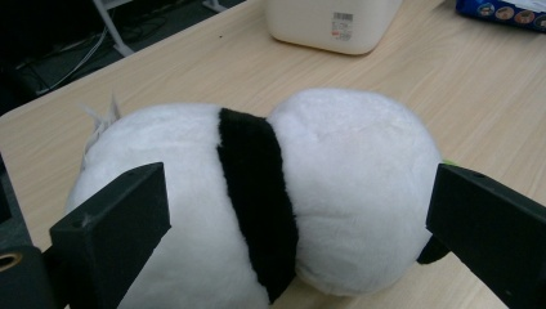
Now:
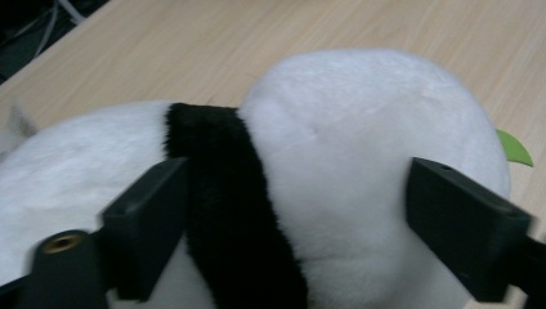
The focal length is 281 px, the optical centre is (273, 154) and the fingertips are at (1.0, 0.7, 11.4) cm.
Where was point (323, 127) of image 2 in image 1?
[323, 134]
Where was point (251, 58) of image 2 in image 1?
[278, 94]
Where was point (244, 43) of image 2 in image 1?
[274, 83]
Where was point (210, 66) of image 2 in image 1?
[245, 95]
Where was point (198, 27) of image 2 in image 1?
[239, 66]
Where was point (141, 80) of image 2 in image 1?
[186, 97]
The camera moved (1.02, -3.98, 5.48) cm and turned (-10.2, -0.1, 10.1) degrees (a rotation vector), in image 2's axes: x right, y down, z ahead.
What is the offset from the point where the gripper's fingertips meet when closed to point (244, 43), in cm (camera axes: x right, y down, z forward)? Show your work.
Match in image 1: (274, 83)
Lens distortion: small
With the camera's turn undone = (274, 83) rotated by (10.2, 0.1, -10.1) degrees = (257, 28)
Parallax in y = 28 − 43 = -15 px
Pixels from centre = 28 − 154 = -126 px
Depth = (focal length × move down − pixels from centre × move ahead) / parallax = (281 × (-3.98) − (-126) × 5.48) / (-15) = (-1118.38 − (-690.48)) / (-15) = -427.9 / (-15) = 28.5 cm
Right of the camera ≈ -3.0 cm
Down from the camera ≈ -11.4 cm
Offset = (right, down, depth) − fingertips = (-3.0, -11.4, 28.5) − (1.0, 0.7, 11.4) = (-4.0, -12.1, 17.1) cm
Between the fingers? no
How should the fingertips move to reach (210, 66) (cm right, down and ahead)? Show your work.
Match in image 1: (245, 95)
Lens distortion: small
With the camera's turn undone = (245, 95) rotated by (10.2, 0.1, -10.1) degrees = (229, 47)
Parallax in x = 229 − 210 = 19 px
Pixels from centre = 229 − 273 = -44 px
Depth = (focal length × move right − pixels from centre × move ahead) / parallax = (281 × 1.02 − (-44) × 5.48) / 19 = (286.62 − (-241.12)) / 19 = 527.74 / 19 = 27.8 cm
Right of the camera = (x − centre x) × depth / focal length = (210 − 273) × 27.8 / 281 = -6.2 cm
Down from the camera = (y − centre y) × depth / focal length = (66 − 154) × 27.8 / 281 = -8.7 cm
Offset = (right, down, depth) − fingertips = (-6.2, -8.7, 27.8) − (1.0, 0.7, 11.4) = (-7.2, -9.4, 16.4) cm
Between the fingers? no
